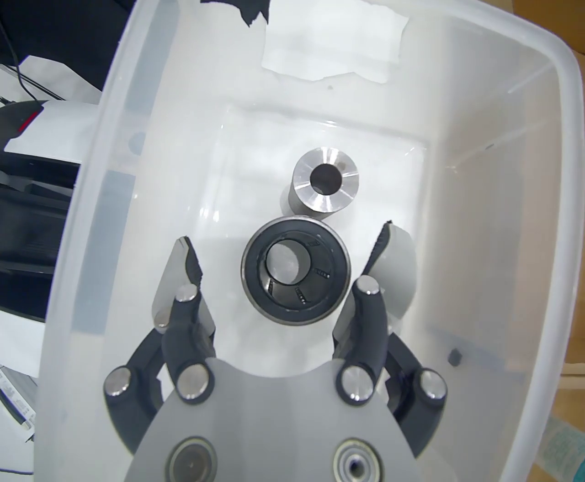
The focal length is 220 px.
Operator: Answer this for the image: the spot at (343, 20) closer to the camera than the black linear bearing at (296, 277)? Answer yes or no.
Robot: Yes.
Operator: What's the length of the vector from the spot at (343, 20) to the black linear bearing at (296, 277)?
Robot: 15.5 centimeters.
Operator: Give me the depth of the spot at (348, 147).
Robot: 17.5 centimeters.
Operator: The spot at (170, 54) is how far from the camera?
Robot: 10.2 centimeters.
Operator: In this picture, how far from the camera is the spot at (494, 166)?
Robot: 11.5 centimeters.
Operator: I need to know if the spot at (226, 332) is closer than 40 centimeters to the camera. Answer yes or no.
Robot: Yes.
